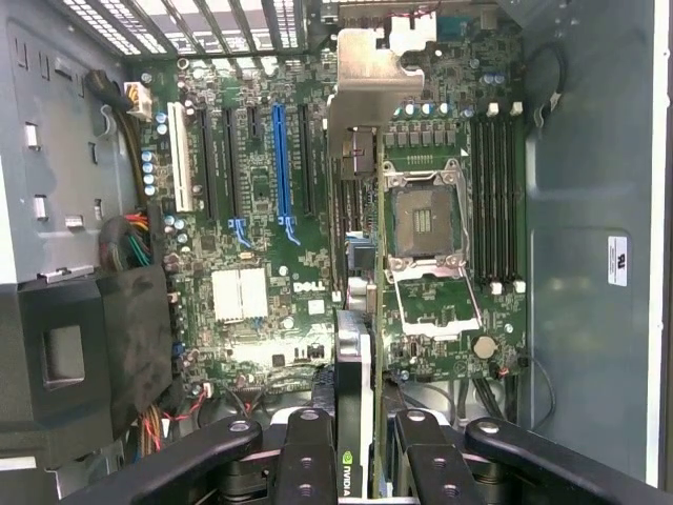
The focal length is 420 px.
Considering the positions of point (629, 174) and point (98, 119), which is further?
point (98, 119)

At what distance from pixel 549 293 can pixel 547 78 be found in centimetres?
16.7

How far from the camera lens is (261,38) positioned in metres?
0.307

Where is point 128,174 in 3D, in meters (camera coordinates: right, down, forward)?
(-0.166, -0.067, 0.331)

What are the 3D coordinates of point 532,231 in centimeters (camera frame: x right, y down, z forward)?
(16.8, -2.2, 35.1)

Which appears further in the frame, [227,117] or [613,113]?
[227,117]

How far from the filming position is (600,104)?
25.3cm

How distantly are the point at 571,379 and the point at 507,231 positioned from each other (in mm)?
127

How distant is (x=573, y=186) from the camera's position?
0.292m

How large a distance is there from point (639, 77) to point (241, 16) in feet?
0.787

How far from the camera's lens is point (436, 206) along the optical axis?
0.352 meters

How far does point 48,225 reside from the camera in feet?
0.759

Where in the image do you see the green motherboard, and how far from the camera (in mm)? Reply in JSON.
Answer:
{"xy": [253, 305], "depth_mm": 349}

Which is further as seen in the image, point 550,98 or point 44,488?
point 550,98

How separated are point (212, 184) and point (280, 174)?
0.057 m

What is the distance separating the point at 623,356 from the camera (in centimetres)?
24.3

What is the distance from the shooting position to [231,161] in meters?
0.340

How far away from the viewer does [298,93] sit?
341 mm

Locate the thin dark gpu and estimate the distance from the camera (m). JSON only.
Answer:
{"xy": [354, 358], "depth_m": 0.131}
